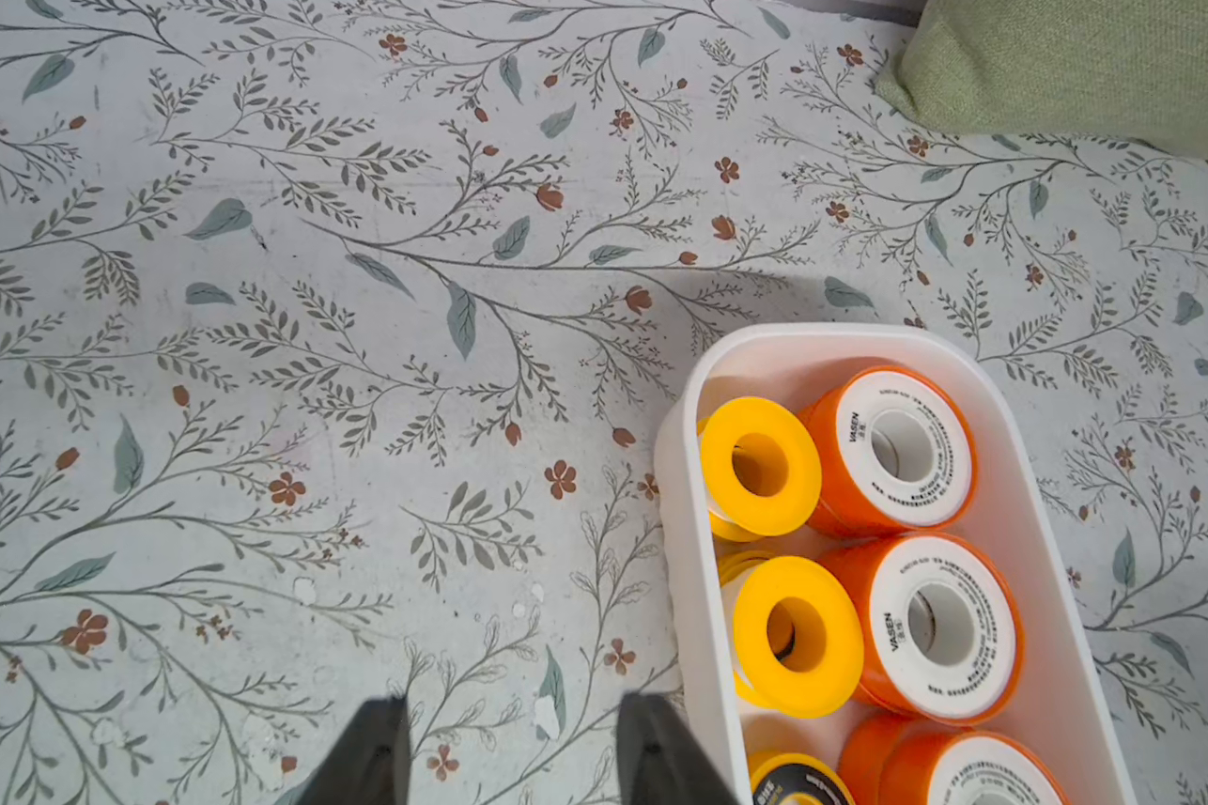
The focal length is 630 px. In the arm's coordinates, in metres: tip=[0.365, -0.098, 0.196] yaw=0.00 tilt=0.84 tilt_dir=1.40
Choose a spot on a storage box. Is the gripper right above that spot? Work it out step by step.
Storage box: pixel (678, 458)
Where the gripper would land: (453, 661)
Gap right in the picture ≈ 0.088 m
Gap up in the picture ≈ 0.074 m
Picture right, in the arm's axes = (cos(yaw), sin(yaw)) = (cos(0.00), sin(0.00)) = (1.000, 0.000)
Picture up, in the arm's axes = (-sin(yaw), cos(yaw)) = (0.000, 1.000)
Move = gap right × picture right + gap up × picture up = 0.088 × (1.000, 0.000) + 0.074 × (0.000, 1.000) = (0.088, 0.074) m
Target = tip + move = (0.365, -0.098) + (0.088, 0.074) = (0.453, -0.024) m
Length of the move = √(0.088² + 0.074²) = 0.115 m
Lined up (within 0.02 m)? 0.115 ≥ 0.02, so no
